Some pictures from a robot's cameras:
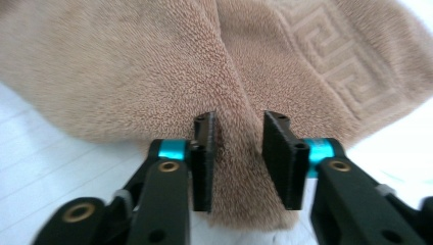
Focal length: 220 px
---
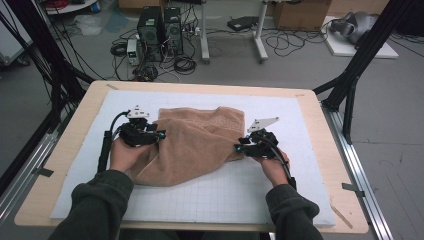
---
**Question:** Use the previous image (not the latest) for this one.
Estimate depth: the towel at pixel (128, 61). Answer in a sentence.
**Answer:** The distance from the camera to the towel at pixel (128, 61) is 14.2 centimetres.

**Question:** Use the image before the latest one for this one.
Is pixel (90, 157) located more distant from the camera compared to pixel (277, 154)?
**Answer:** yes

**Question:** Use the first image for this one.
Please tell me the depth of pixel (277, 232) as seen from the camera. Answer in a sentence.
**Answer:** The range from the camera to pixel (277, 232) is 9.9 centimetres.

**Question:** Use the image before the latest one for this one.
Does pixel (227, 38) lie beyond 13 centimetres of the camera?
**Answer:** yes

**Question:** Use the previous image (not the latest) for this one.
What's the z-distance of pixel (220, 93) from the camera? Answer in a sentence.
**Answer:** The depth of pixel (220, 93) is 11.9 centimetres.

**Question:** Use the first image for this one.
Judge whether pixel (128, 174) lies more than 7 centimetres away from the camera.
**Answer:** yes

